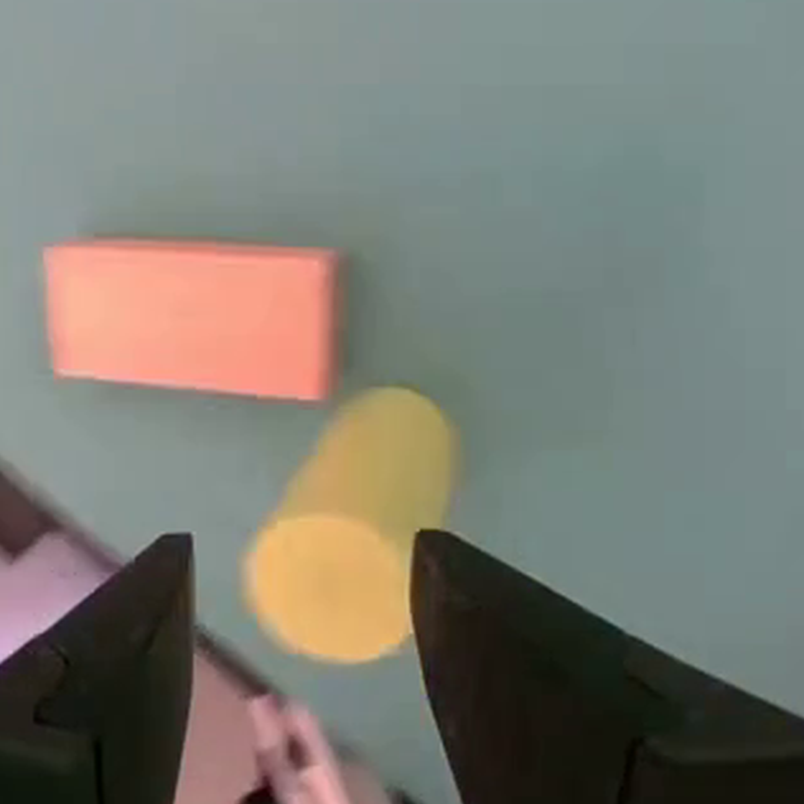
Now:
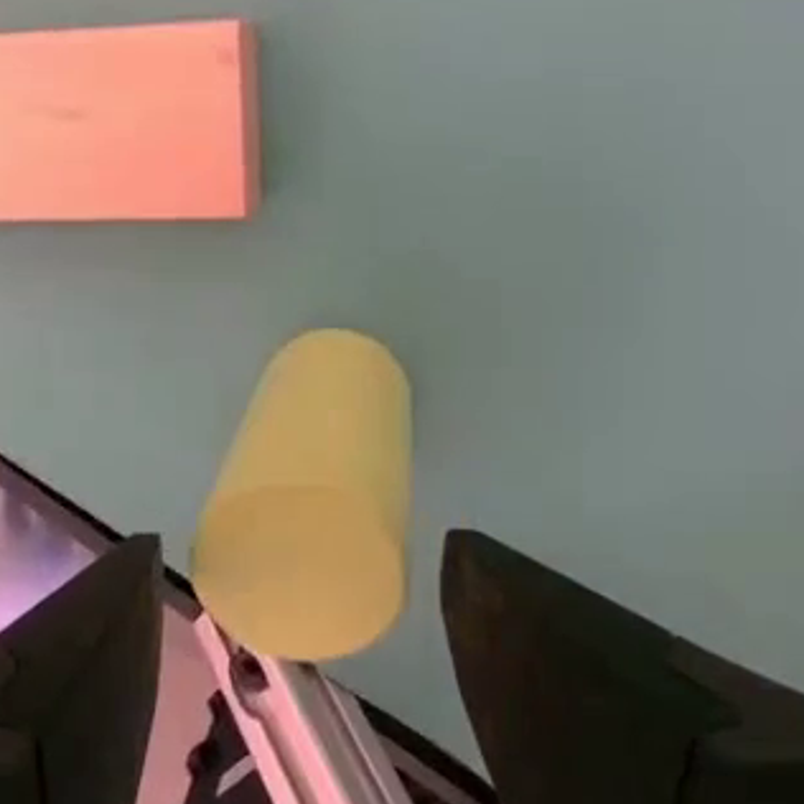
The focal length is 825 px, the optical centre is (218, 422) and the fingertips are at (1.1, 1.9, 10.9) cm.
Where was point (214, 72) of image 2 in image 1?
[307, 298]
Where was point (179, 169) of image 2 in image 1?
[271, 361]
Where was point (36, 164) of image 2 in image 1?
[160, 346]
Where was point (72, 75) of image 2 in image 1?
[196, 287]
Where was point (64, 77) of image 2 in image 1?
[189, 288]
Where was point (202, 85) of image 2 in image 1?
[296, 305]
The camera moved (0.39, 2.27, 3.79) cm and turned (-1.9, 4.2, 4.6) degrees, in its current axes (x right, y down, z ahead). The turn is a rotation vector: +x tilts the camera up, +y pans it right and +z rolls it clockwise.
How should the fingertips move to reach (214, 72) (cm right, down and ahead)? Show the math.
In image 1: (307, 298)
Lens distortion: small
Without the rotation = (307, 298) rotated by (1.9, -4.2, -4.6) degrees = (235, 266)
Parallax in y = 266 - 72 = 194 px
Pixels from centre = 266 - 422 = -156 px
Depth = (focal length * move down - pixels from centre * move ahead) / parallax = (825 * 2.27 - (-156) * 3.79) / 194 = (1872.75 - (-591.24)) / 194 = 2463.99 / 194 = 12.7 cm
Right of the camera = (x - centre x) * depth / focal length = (214 - 218) * 12.7 / 825 = -0.1 cm
Down from the camera = (y - centre y) * depth / focal length = (72 - 422) * 12.7 / 825 = -5.4 cm
From the fingertips = (right, down, depth) - fingertips = (-0.1, -5.4, 12.7) - (1.1, 1.9, 10.9) = (-1.2, -7.3, 1.8) cm
Between the fingers? no
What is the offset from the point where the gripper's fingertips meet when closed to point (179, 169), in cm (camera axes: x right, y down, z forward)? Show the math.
In image 1: (271, 361)
Lens distortion: small
Without the rotation = (271, 361) rotated by (1.9, -4.2, -4.6) degrees = (204, 332)
Parallax in y = 332 - 169 = 163 px
Pixels from centre = 332 - 422 = -90 px
Depth = (focal length * move down - pixels from centre * move ahead) / parallax = (825 * 2.27 - (-90) * 3.79) / 163 = (1872.75 - (-341.1)) / 163 = 2213.85 / 163 = 13.6 cm
Right of the camera = (x - centre x) * depth / focal length = (179 - 218) * 13.6 / 825 = -0.6 cm
Down from the camera = (y - centre y) * depth / focal length = (169 - 422) * 13.6 / 825 = -4.2 cm
From the fingertips = (right, down, depth) - fingertips = (-0.6, -4.2, 13.6) - (1.1, 1.9, 10.9) = (-1.7, -6.1, 2.7) cm
Between the fingers? no
